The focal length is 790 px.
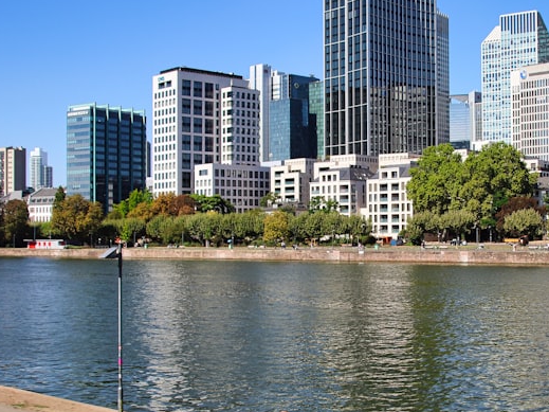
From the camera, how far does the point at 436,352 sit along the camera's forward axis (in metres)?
43.4

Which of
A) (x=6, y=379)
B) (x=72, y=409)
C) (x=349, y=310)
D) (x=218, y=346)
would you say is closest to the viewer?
(x=72, y=409)

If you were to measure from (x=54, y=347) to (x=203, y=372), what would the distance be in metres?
13.8

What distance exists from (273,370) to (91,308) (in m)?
38.2

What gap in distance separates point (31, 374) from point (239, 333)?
16.7 m

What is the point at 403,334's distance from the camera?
51210 millimetres

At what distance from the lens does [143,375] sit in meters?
38.7

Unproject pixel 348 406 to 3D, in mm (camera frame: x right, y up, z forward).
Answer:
(2884, -7801, 30440)

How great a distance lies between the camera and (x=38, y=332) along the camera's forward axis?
187 feet

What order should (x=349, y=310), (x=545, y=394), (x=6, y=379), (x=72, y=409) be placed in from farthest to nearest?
(x=349, y=310) → (x=6, y=379) → (x=545, y=394) → (x=72, y=409)

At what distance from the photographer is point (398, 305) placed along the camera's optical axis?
69841mm

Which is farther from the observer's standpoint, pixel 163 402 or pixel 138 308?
pixel 138 308

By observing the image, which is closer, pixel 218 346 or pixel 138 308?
pixel 218 346

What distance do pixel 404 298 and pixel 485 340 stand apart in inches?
1169

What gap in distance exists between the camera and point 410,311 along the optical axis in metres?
64.4

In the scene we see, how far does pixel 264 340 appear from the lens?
4951 cm

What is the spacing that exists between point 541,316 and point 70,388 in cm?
3750

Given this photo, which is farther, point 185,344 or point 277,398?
point 185,344

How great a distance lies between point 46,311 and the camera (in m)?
71.5

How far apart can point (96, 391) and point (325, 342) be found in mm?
16988

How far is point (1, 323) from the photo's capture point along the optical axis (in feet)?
207

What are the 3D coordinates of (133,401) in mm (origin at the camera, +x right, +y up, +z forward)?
(-5618, -7921, 32508)

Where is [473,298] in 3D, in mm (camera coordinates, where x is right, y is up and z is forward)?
(19267, -8964, 74886)
